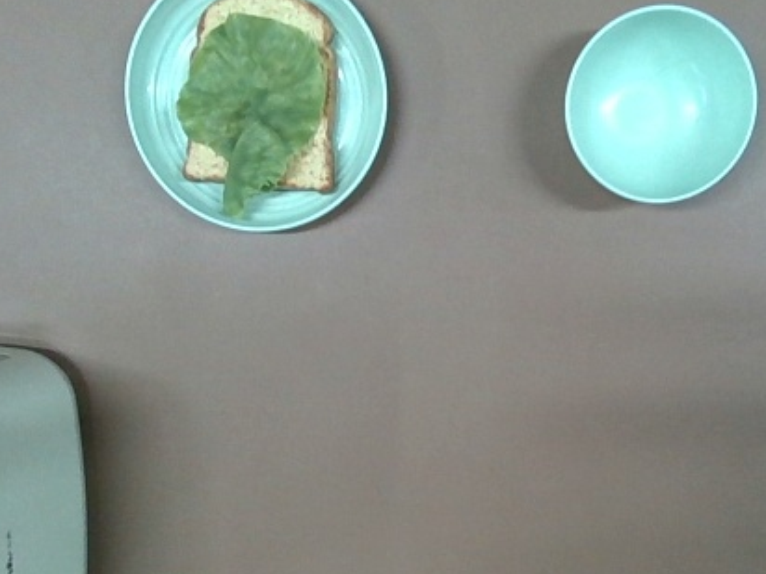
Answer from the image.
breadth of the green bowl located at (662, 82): 13 cm
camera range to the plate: 55 cm
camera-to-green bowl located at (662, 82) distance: 54 cm
